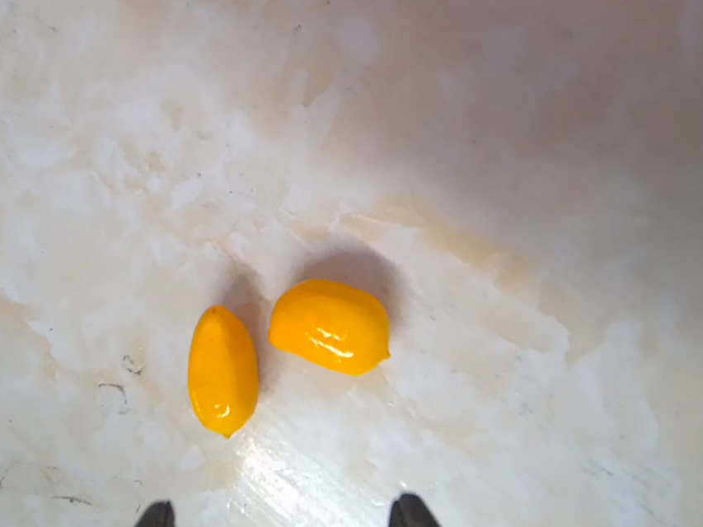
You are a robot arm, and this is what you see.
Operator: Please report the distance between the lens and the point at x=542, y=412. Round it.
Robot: Roughly 7 in.
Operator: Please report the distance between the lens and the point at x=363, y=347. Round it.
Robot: Roughly 7 in.
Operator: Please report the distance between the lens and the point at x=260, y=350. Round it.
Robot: Roughly 8 in.
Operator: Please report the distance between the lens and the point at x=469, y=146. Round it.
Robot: Roughly 7 in.
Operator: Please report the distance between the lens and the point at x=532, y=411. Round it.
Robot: Roughly 7 in.
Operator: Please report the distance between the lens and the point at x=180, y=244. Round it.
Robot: Roughly 8 in.
